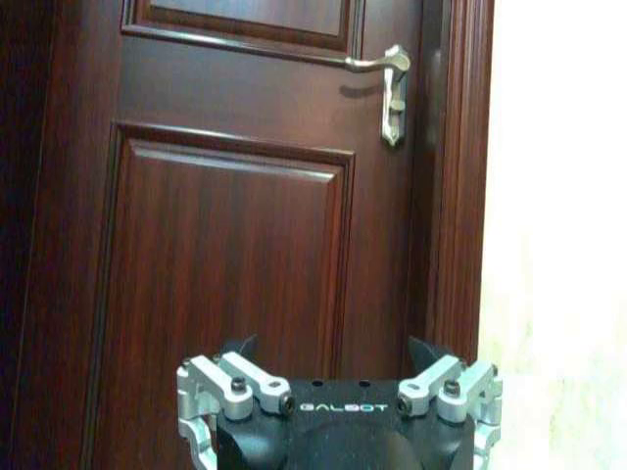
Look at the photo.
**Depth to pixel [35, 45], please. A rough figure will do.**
The camera is 52 cm from pixel [35, 45].

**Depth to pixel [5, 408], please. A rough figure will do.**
The camera is 51 cm from pixel [5, 408].

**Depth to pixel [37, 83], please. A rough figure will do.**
The camera is 53 cm from pixel [37, 83].

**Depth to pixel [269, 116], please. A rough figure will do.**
The camera is 58 cm from pixel [269, 116].

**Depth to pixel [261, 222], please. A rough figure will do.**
The camera is 57 cm from pixel [261, 222].

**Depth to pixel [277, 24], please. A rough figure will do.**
The camera is 59 cm from pixel [277, 24].

